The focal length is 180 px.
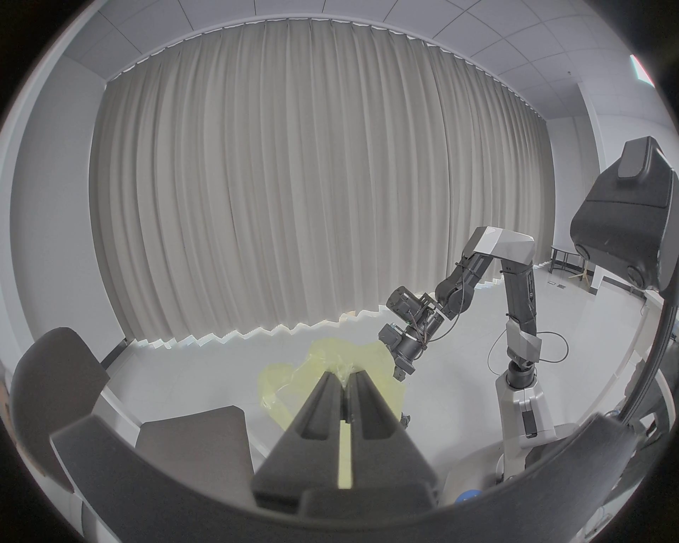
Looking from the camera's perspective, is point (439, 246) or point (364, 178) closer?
point (364, 178)

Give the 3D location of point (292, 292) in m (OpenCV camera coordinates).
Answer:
(-0.389, 0.158, 1.454)

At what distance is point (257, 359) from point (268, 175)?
4.311 feet

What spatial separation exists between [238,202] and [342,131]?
910 mm

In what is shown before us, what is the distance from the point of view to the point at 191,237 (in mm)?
1113

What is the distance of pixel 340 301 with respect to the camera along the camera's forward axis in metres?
1.575

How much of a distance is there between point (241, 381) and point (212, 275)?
2.717ft

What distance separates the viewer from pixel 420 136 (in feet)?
4.085

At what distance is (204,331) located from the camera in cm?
136.2

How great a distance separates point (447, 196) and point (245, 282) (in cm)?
189.0

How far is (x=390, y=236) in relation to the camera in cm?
145.2

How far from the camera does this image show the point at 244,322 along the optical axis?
140.8 centimetres

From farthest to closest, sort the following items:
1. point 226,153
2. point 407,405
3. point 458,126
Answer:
point 458,126
point 226,153
point 407,405

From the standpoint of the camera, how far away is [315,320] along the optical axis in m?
1.539

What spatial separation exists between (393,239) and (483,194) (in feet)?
3.866

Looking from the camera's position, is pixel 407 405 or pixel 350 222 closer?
pixel 407 405

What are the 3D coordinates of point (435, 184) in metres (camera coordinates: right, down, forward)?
(0.830, -0.773, 1.399)

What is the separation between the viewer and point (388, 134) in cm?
118.9

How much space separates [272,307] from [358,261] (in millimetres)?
806

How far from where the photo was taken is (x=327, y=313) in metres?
1.558

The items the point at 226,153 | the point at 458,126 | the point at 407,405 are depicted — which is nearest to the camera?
the point at 407,405

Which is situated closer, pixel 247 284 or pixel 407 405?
pixel 407 405

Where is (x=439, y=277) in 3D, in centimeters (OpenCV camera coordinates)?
(99.3, 5.0, 169.9)
